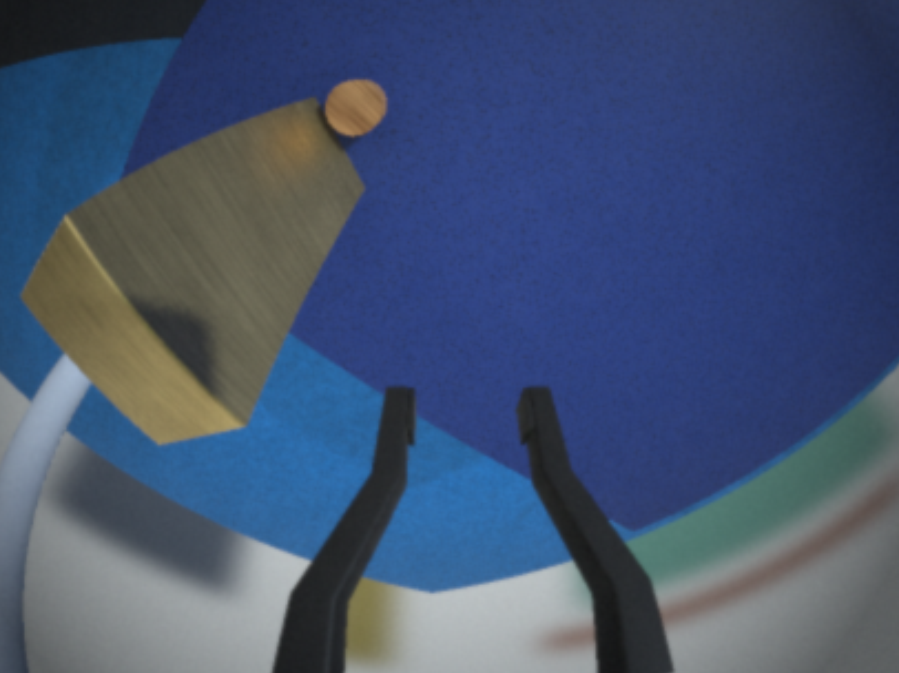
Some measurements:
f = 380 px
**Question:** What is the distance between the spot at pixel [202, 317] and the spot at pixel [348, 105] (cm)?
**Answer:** 19 centimeters

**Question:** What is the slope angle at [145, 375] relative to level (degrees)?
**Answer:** 0°

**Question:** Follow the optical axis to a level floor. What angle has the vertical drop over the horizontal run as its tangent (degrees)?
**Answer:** 49°

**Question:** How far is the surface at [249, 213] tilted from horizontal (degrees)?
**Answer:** 90°

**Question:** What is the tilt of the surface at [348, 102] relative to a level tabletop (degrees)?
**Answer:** 0°

